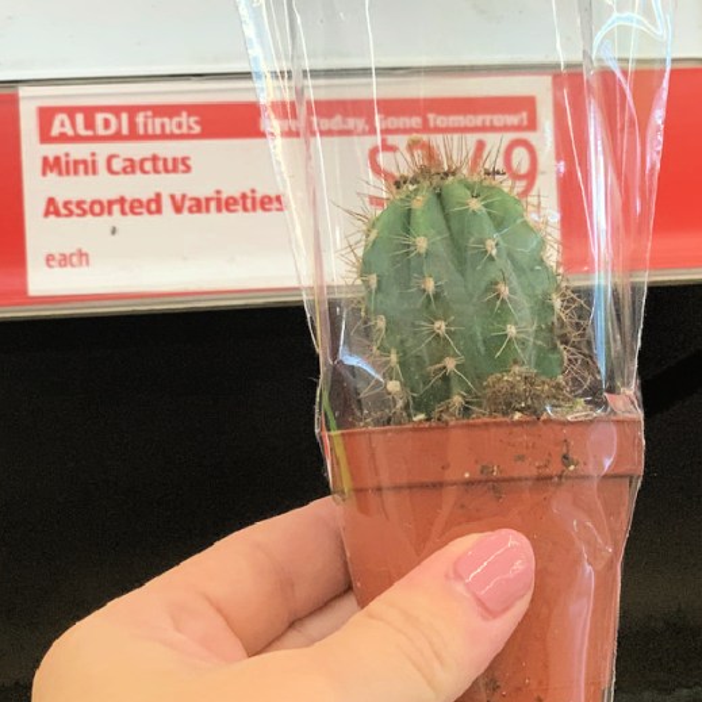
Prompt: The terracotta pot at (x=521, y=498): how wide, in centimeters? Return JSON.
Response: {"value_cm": 6.7}

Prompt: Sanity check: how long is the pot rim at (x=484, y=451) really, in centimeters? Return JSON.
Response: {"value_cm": 6.3}

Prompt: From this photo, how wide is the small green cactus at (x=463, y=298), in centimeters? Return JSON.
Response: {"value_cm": 4.1}

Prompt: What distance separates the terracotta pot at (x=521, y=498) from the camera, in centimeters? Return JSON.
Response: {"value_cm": 26.2}

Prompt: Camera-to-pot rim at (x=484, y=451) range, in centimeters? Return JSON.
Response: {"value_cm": 25.8}

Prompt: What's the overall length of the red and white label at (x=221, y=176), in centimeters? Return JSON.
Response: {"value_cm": 13.0}

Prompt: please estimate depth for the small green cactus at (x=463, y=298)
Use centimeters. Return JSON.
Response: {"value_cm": 26.8}

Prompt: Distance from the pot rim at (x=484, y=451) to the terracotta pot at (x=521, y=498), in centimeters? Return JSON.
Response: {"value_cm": 1.2}

